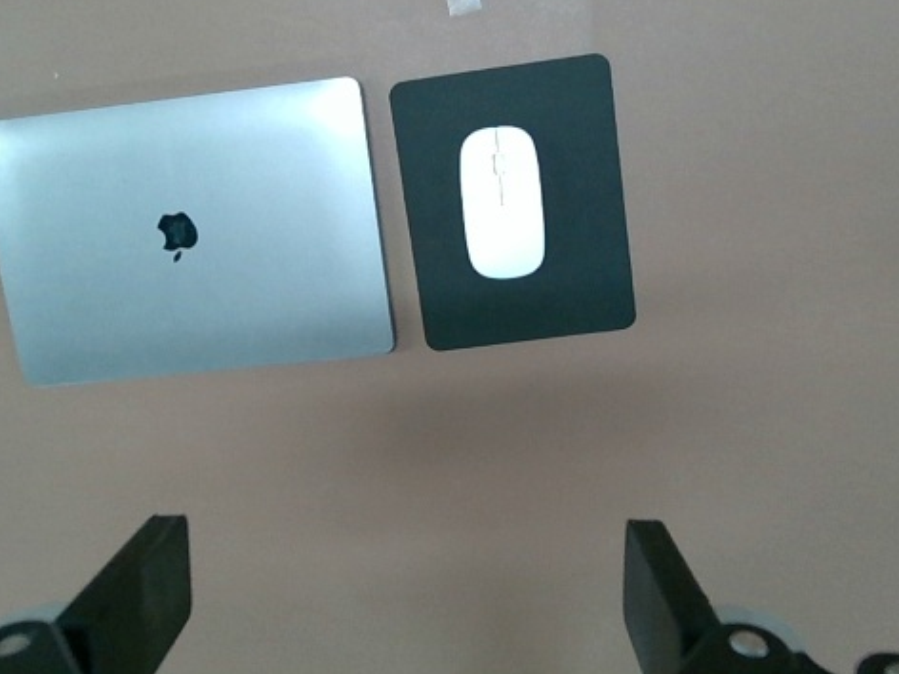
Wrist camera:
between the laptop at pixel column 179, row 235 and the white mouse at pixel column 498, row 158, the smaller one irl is the white mouse.
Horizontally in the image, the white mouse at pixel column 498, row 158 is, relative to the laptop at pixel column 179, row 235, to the right.
